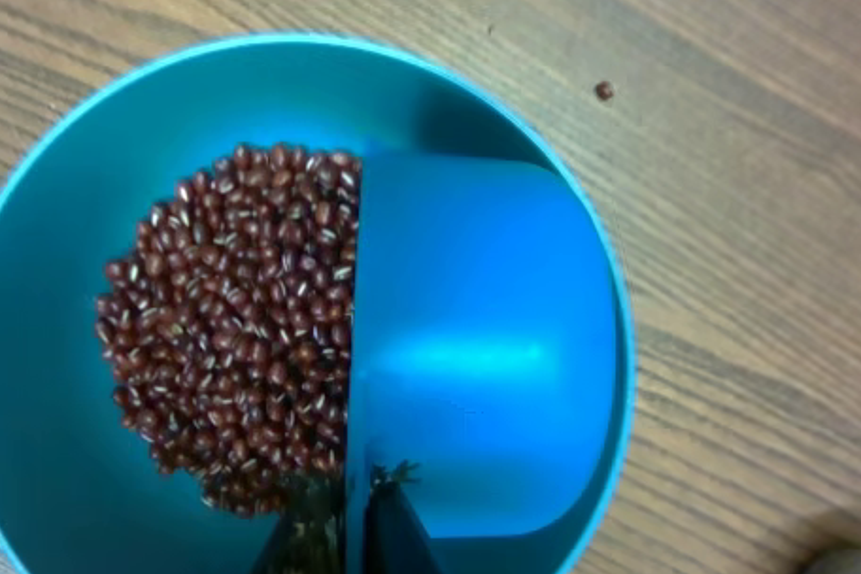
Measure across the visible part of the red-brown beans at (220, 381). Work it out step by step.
Real span ≈ 11.5 cm
Edges: (213, 507), (233, 152)
Span in the image = √((233 - 213)² + (507 - 152)²) = 356 px
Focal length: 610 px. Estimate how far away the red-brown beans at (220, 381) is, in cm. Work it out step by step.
Distance from the camera = focal length · real span / span in the image = 610 · 11.5 / 356 = 19.7 cm
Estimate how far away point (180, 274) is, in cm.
19.2
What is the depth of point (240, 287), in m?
0.189
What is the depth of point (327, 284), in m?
0.191
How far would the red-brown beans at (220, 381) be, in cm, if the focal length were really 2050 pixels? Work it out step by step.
Distance from the camera = focal length · real span / span in the image = 2050 · 11.5 / 356 = 66.2 cm
